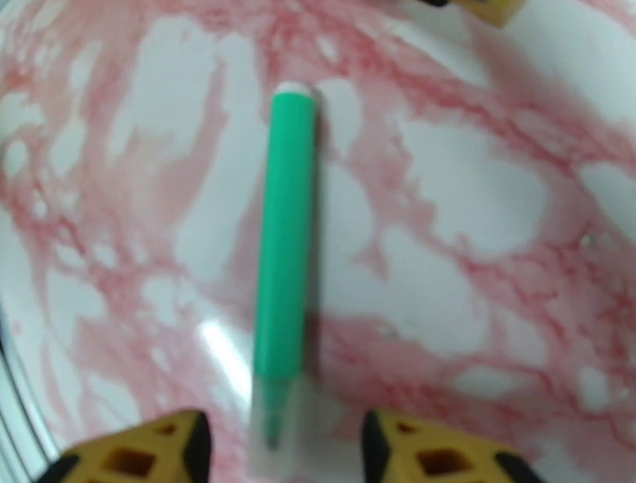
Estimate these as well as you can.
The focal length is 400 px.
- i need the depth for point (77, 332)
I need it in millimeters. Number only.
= 148
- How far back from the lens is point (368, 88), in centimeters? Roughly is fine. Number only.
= 14
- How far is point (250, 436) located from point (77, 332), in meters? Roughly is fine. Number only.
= 0.09
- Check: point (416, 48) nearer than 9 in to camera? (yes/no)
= yes
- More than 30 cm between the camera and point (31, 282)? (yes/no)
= no
